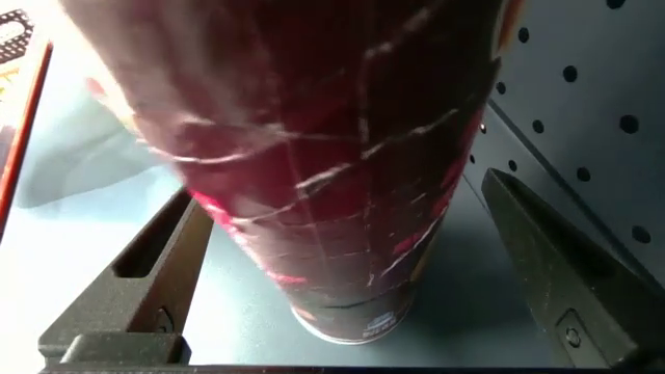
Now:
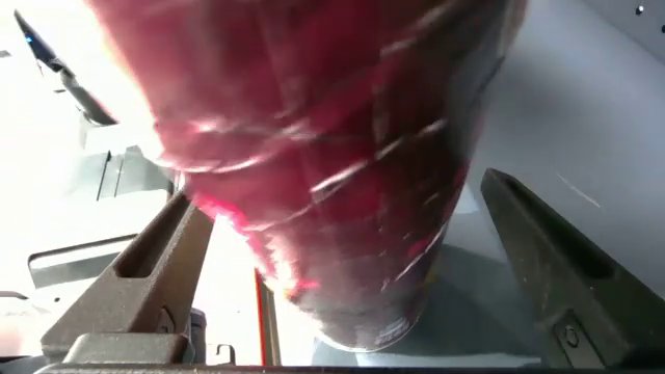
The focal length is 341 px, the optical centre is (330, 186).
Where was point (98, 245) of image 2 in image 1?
out of view
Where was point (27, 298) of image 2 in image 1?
out of view
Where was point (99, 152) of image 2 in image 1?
out of view
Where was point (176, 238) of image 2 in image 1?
on the gripper
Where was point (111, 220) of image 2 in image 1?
out of view
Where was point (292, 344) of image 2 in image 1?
out of view
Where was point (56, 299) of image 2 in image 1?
out of view
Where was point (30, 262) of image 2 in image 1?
out of view
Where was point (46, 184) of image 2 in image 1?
out of view
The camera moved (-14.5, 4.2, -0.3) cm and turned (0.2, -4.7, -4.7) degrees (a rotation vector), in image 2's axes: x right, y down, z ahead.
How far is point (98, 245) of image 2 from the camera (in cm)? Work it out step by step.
Match in image 1: out of view, so can't triangulate
Estimated depth ≈ 34.2 cm
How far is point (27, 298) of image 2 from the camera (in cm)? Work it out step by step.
Match in image 1: out of view, so can't triangulate
Estimated depth ≈ 33.4 cm
